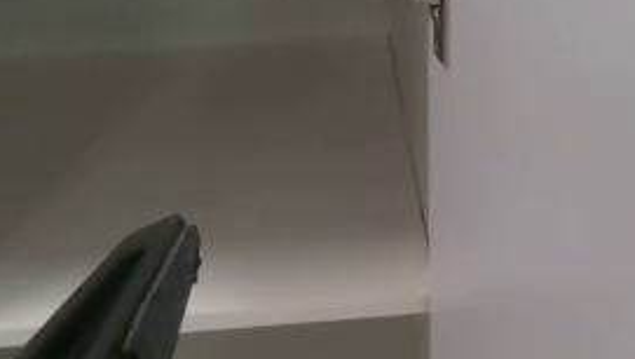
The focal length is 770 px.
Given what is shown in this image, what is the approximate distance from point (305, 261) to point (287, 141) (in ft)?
0.603

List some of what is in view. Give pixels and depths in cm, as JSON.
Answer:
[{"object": "shelf", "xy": [265, 278], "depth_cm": 58.2}]

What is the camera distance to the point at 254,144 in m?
0.751

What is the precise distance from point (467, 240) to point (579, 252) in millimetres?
156

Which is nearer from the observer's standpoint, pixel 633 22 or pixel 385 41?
pixel 633 22

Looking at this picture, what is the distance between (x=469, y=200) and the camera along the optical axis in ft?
1.354

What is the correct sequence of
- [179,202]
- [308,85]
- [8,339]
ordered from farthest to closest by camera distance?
[308,85] > [179,202] > [8,339]

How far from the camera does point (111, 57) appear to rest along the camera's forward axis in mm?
889

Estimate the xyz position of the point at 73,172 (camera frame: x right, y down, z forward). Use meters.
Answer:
(-0.218, -0.003, 0.744)

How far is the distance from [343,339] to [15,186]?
357 mm

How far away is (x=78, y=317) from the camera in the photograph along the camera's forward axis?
0.351ft

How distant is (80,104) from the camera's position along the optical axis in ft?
2.722

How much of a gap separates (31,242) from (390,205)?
29.1cm

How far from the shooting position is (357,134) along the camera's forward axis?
742mm

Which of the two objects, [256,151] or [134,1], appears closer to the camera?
[256,151]

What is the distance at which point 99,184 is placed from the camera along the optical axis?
72.2 cm

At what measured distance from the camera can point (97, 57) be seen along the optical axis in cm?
89.1

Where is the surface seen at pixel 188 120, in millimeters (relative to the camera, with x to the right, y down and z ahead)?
(-124, -55, 794)
